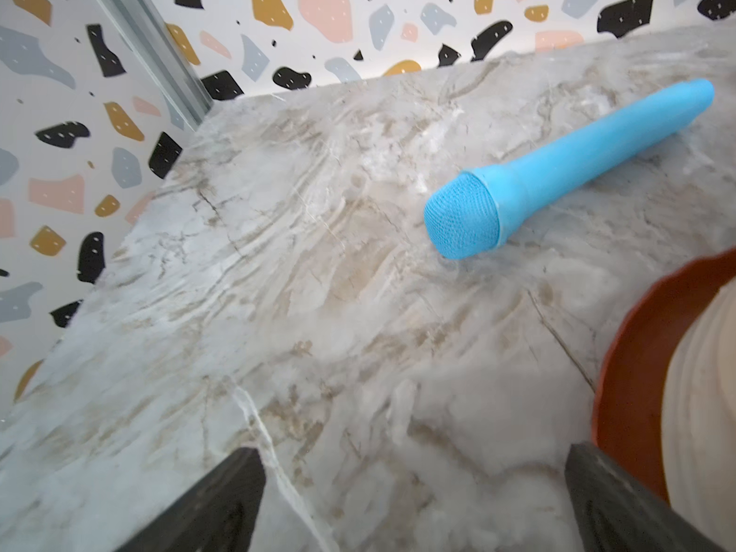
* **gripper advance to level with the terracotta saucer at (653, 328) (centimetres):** 6.9
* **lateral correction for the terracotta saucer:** right
